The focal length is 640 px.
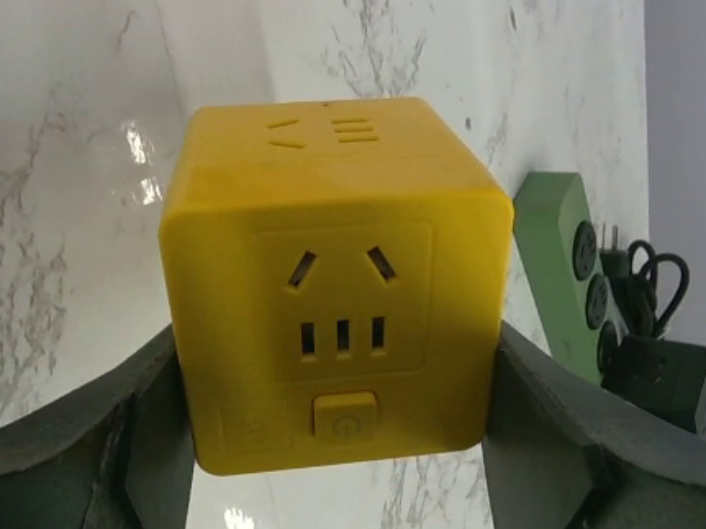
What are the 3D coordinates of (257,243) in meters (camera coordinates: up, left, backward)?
(0.003, 0.015, -0.103)

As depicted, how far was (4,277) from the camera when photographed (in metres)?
0.15

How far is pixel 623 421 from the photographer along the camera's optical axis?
0.285 feet

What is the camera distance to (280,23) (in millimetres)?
218

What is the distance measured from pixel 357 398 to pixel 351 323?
0.02m

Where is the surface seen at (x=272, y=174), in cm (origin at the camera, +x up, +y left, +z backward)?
(1.5, 1.4, -11.0)

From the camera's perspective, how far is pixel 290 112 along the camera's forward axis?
5.60 inches

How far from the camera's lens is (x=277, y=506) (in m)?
0.24

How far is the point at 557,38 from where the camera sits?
0.41 metres

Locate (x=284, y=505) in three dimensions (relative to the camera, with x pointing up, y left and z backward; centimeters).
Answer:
(-8.9, 2.5, -23.8)

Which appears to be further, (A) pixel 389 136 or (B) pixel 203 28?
(B) pixel 203 28

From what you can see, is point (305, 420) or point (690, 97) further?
point (690, 97)

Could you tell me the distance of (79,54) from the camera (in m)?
0.16

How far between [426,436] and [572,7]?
1.278ft

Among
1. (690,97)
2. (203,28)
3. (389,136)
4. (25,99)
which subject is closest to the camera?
(389,136)

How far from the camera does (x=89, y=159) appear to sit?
16.8cm

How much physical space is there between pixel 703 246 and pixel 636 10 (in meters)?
0.27

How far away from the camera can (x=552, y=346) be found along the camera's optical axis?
43.3 centimetres

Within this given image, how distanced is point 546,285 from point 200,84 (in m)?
0.27

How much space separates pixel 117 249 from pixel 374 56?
13.8cm

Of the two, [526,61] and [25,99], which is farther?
[526,61]

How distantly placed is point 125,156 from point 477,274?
4.35 inches

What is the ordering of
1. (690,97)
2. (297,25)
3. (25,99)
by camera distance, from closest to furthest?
(25,99) < (297,25) < (690,97)
